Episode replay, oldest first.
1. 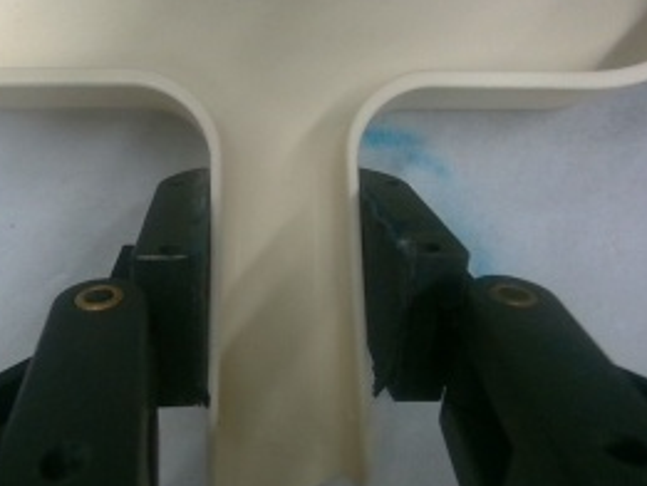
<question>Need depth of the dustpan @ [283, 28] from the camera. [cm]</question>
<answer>Maybe 10.5 cm.</answer>
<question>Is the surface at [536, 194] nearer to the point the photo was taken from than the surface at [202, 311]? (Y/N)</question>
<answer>N</answer>
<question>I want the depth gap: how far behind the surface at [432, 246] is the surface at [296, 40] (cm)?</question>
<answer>2.8 cm, approximately.</answer>
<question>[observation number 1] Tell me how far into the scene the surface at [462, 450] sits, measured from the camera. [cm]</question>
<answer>It's 7.4 cm away.</answer>
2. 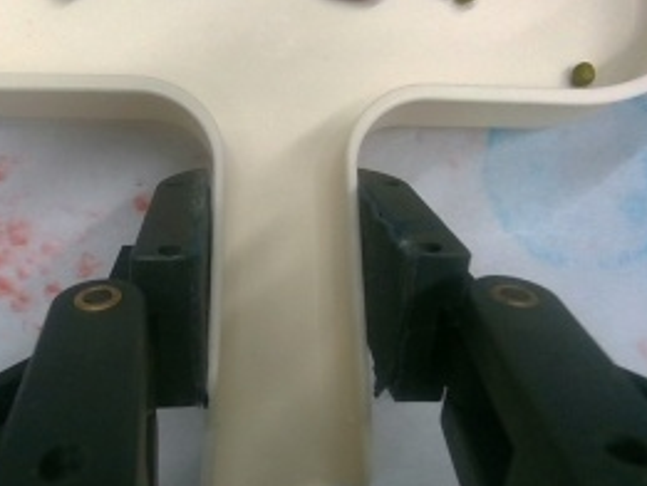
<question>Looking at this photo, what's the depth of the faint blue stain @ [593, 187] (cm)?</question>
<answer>The camera is 13.1 cm from the faint blue stain @ [593, 187].</answer>
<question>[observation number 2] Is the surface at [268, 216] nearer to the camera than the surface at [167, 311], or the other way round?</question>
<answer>The surface at [167, 311], I think.</answer>
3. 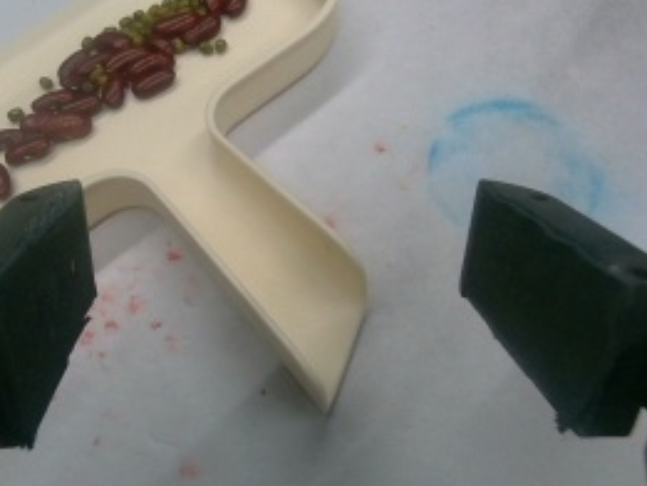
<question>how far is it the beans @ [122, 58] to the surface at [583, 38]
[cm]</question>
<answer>~15.3 cm</answer>
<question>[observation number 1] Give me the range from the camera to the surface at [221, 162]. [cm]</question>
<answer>Its depth is about 9.1 cm.</answer>
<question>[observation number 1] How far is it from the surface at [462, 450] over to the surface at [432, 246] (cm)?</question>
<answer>It comes to 2.7 cm.</answer>
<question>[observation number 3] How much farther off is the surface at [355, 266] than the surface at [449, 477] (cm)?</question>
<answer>The surface at [355, 266] is 2.2 cm farther back.</answer>
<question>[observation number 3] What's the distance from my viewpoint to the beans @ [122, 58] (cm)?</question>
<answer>About 18.5 cm from the camera.</answer>
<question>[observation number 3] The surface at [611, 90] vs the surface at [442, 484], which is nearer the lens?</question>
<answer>The surface at [442, 484] is closer to the camera.</answer>
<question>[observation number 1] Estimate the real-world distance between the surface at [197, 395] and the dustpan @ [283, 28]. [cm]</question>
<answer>Around 7.1 cm, point to point.</answer>
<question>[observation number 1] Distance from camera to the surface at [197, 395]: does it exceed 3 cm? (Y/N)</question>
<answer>Y</answer>
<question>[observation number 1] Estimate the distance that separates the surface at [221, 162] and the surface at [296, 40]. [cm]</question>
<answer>My estimate is 3.1 cm.</answer>
